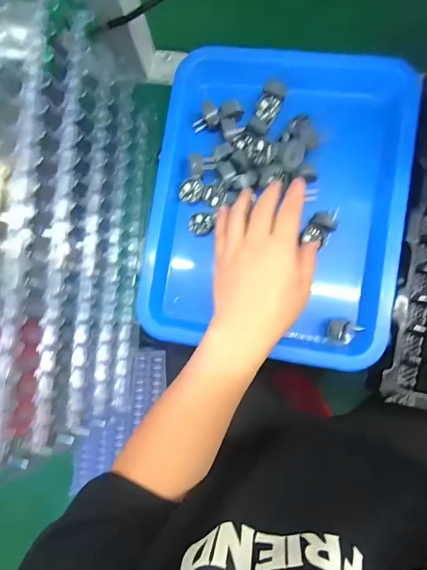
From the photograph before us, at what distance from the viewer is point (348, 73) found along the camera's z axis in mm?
410

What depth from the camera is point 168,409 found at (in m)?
0.33

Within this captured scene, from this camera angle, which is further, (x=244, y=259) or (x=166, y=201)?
(x=166, y=201)

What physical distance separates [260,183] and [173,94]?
14.5 centimetres

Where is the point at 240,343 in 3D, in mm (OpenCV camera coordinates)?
(24, 54, 324)

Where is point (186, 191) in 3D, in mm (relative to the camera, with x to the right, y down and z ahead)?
(-33, -109, 415)

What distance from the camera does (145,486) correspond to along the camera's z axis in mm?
305

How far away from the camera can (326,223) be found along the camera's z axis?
1.275 feet

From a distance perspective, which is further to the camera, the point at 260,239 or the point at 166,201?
the point at 166,201

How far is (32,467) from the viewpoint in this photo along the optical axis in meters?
1.56

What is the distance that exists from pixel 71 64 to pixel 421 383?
45.2cm

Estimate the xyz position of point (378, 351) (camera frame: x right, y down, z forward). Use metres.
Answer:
(0.164, 0.067, 0.360)

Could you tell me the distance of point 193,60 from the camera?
0.41 meters

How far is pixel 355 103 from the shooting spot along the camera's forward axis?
0.41 metres

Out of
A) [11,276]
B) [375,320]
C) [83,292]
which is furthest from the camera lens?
[375,320]

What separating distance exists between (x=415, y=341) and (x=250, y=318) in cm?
19.9

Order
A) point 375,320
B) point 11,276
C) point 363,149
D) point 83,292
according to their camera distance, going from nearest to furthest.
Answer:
point 11,276 → point 83,292 → point 375,320 → point 363,149

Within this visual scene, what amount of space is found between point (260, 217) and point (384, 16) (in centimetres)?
114.1

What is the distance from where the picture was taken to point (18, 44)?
0.800 feet

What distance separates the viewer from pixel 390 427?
0.42 meters

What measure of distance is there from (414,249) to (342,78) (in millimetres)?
209

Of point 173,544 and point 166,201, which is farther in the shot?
point 166,201

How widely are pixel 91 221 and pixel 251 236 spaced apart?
0.485ft
